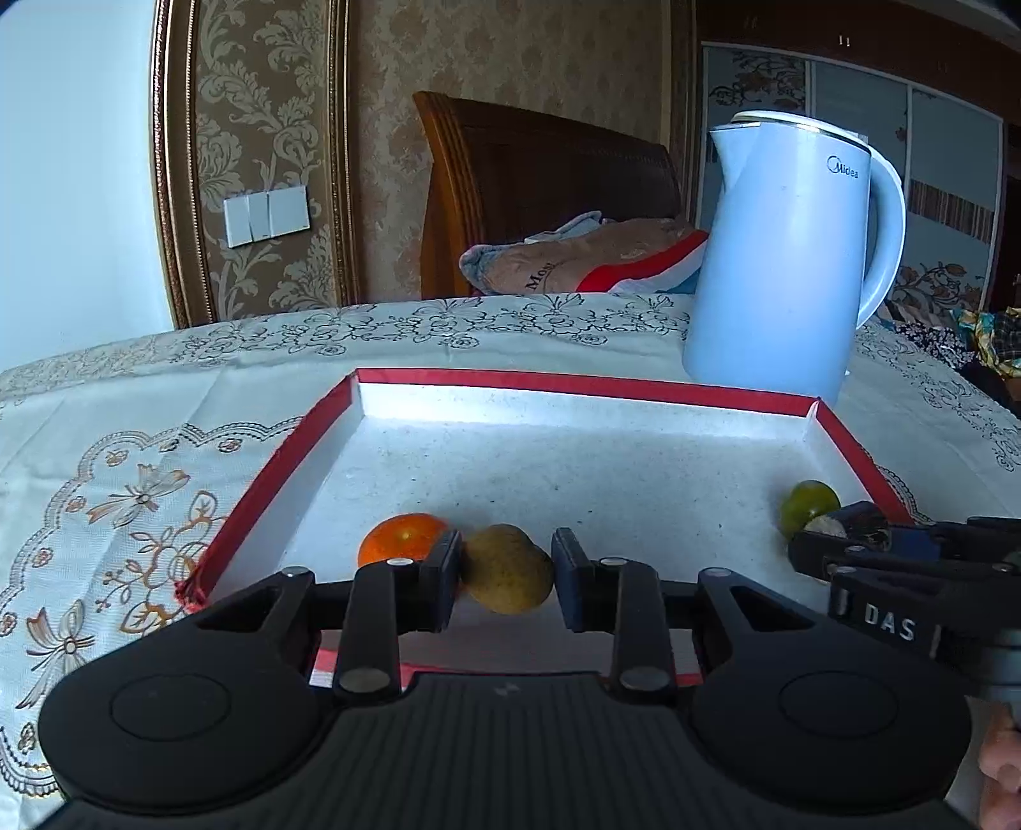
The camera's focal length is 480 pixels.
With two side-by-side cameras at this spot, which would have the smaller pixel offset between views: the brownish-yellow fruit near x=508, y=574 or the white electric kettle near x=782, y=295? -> the white electric kettle
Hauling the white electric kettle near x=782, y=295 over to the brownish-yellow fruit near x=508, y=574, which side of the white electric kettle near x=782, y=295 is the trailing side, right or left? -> right
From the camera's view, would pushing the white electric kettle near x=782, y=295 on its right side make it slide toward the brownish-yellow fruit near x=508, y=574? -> yes
